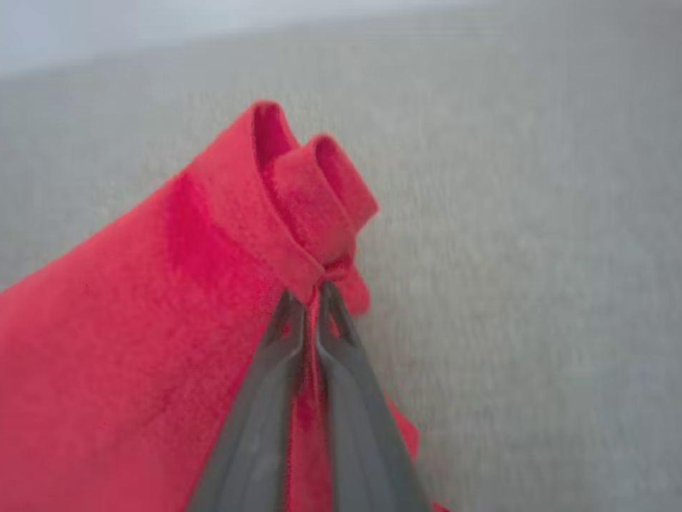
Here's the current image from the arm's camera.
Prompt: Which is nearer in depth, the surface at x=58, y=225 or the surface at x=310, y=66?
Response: The surface at x=58, y=225.

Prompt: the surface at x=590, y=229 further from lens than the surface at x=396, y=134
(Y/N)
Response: N.

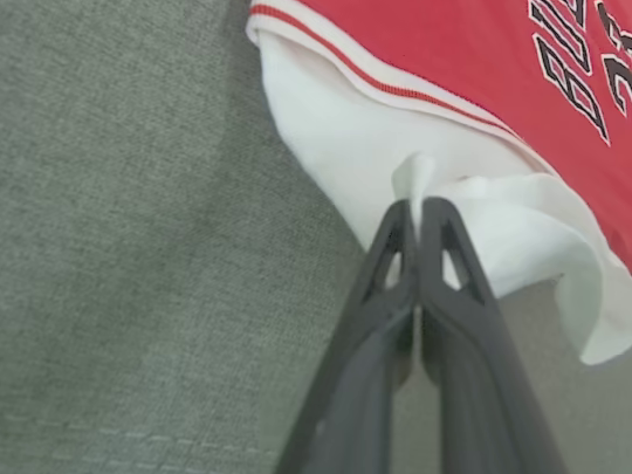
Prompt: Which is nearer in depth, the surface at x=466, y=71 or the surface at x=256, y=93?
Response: The surface at x=256, y=93.

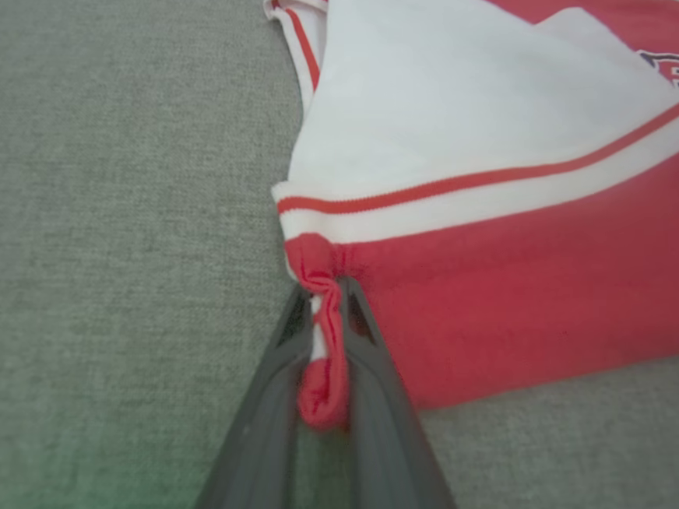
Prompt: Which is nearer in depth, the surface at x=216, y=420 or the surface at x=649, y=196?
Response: The surface at x=216, y=420.

